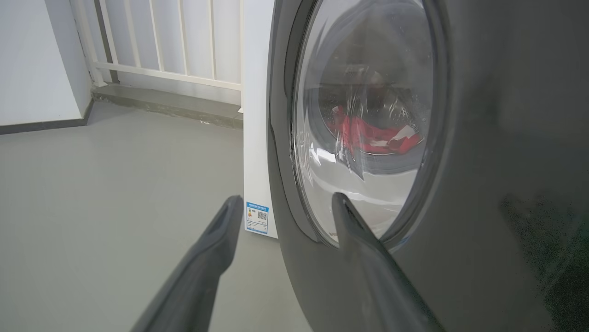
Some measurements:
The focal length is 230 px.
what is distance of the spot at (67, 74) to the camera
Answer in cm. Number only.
97.0
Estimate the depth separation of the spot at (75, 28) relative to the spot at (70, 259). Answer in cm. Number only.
56.1
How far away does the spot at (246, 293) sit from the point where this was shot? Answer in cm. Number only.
50.8
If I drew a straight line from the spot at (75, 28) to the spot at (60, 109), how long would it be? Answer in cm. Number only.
43.6
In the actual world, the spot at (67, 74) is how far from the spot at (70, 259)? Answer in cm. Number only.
91.6
